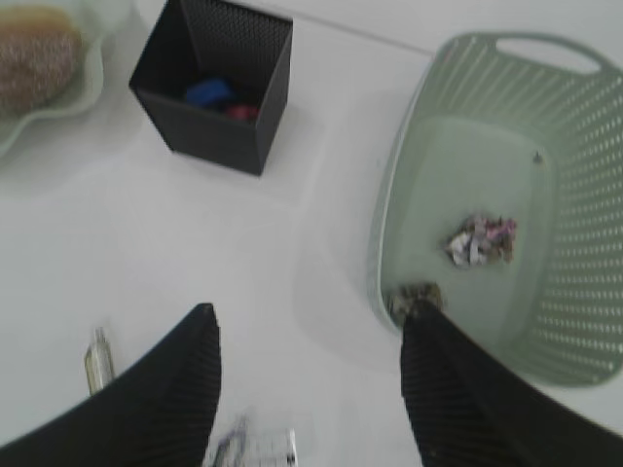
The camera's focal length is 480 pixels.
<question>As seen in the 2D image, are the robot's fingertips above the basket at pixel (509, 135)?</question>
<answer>no</answer>
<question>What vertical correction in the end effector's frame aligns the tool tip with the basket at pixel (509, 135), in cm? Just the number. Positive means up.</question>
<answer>-2.7</answer>
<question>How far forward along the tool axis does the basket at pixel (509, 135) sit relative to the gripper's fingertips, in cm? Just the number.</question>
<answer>26.8</answer>
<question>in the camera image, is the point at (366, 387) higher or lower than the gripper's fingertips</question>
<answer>lower</answer>
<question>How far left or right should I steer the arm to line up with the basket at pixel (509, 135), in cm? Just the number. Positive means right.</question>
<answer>16.4</answer>
